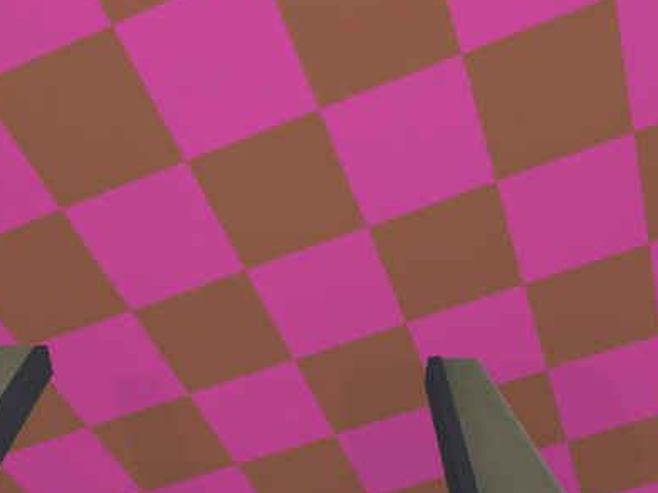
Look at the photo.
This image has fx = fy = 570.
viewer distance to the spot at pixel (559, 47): 8.7 cm.
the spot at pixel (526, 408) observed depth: 13.0 cm.
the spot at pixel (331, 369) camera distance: 12.0 cm.
